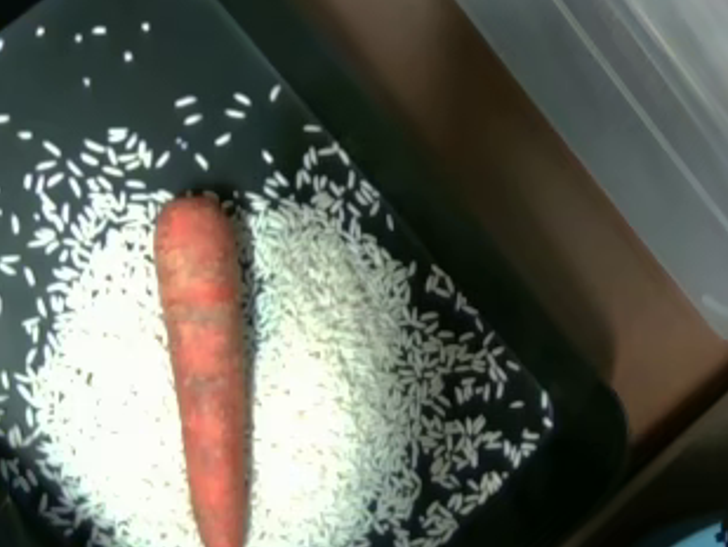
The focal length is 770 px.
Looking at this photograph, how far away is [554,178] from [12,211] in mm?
205

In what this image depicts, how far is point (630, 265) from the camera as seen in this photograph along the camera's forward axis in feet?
1.05

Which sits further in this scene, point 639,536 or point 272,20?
point 639,536

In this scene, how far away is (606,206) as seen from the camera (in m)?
0.32

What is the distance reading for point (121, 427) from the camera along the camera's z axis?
0.892 ft

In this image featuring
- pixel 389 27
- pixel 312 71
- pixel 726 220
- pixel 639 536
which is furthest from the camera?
pixel 639 536

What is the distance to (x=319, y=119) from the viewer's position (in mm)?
285

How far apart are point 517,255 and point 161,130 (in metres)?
0.14

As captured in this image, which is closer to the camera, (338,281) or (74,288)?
(74,288)

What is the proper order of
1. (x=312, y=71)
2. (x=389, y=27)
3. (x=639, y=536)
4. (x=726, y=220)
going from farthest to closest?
(x=639, y=536)
(x=389, y=27)
(x=312, y=71)
(x=726, y=220)

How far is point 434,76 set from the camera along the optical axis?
29.9cm

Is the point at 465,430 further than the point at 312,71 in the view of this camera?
Yes

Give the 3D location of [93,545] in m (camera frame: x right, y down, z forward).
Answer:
(-0.095, 0.096, 0.271)

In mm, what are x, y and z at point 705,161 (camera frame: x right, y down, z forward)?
(106, -35, 234)

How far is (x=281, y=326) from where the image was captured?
284 millimetres

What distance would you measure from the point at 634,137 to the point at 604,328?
3.53 inches

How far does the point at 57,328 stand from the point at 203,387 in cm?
5.7

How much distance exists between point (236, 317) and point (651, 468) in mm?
185

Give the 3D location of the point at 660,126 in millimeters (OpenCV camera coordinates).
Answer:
(94, -47, 240)

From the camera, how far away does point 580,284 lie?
0.31 m

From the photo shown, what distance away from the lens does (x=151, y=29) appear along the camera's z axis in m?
0.27

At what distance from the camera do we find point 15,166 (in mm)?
263

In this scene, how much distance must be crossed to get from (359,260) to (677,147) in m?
0.12
